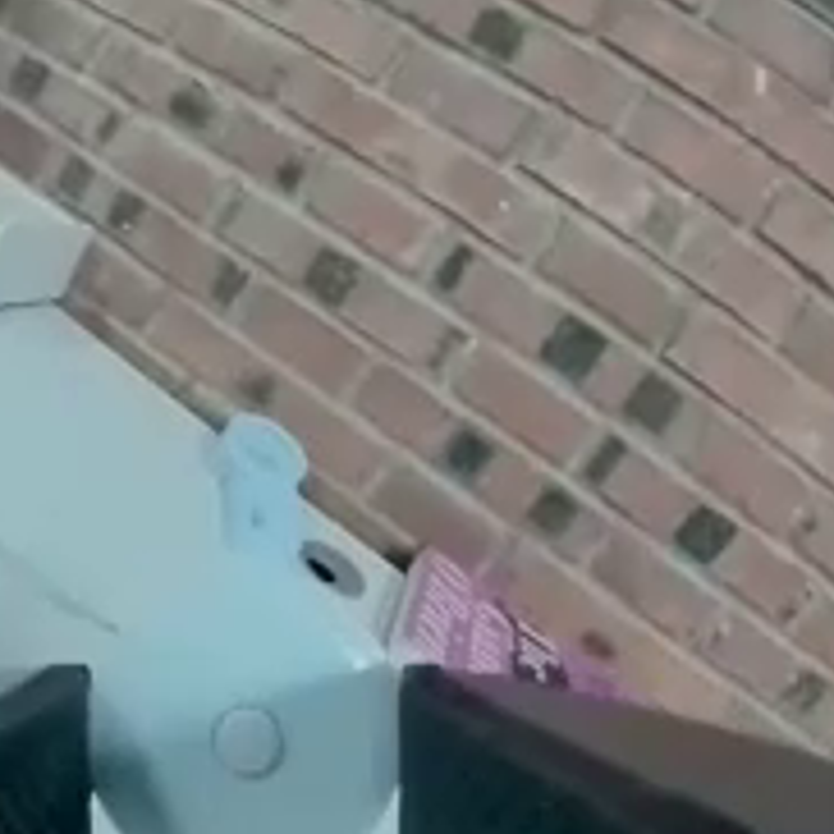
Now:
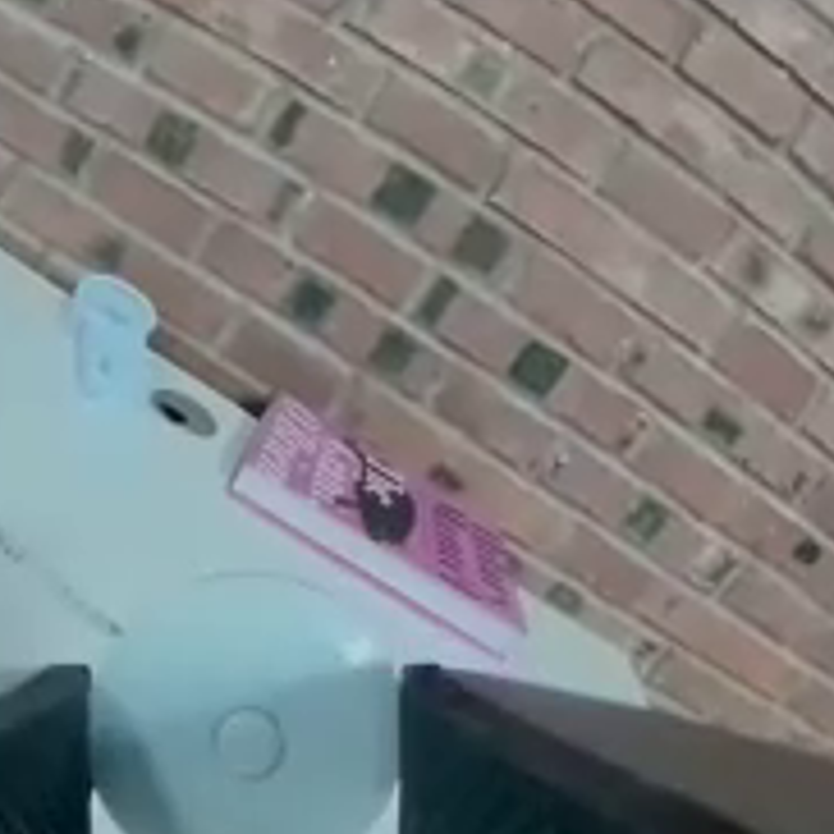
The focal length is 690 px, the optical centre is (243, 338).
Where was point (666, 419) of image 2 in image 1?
[833, 588]
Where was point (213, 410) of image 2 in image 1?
[361, 565]
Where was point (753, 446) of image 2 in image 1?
out of view
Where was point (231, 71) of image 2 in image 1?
[396, 209]
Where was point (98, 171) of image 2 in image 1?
[252, 305]
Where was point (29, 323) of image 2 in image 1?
[167, 453]
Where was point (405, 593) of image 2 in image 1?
hidden
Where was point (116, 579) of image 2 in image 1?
hidden
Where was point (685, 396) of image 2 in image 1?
out of view
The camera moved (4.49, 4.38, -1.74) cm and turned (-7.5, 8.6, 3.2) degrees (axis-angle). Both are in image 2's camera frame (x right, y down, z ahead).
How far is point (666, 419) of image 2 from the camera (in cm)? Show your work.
Match in image 1: (833, 588)
Lens distortion: too large to triangulate
Depth ≈ 55.0 cm
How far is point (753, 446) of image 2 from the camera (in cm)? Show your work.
Match in image 1: out of view, so can't triangulate
Depth ≈ 53.8 cm
